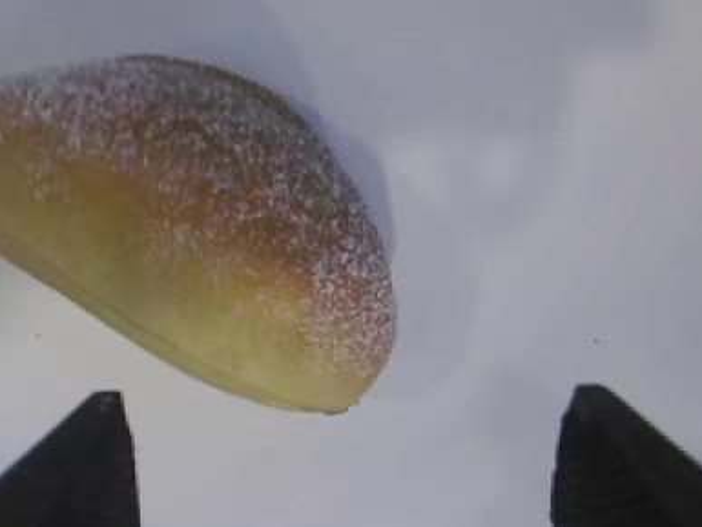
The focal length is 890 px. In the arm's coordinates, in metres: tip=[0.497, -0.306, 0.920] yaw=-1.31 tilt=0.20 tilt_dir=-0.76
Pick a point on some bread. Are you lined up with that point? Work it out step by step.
Bread: at (159, 188)
Where the gripper would land: (280, 249)
Offset right in the picture ≈ -0.024 m
Offset up in the picture ≈ 0.013 m
Picture right, in the arm's axes = (cos(yaw), sin(yaw)) = (cos(-1.31), sin(-1.31)) = (0.258, -0.966)
Picture up, in the arm's axes = (-sin(yaw), cos(yaw)) = (0.966, 0.258)
Move = offset right × picture right + offset up × picture up = -0.024 × (0.258, -0.966) + 0.013 × (0.966, 0.258) = (0.006, 0.027) m
New position = tip + move = (0.497, -0.306) + (0.006, 0.027) = (0.503, -0.279) m
Distance to move = √(0.006² + 0.027²) = 0.028 m
Lined up (within 0.02 m)? 0.028 ≥ 0.02, so no
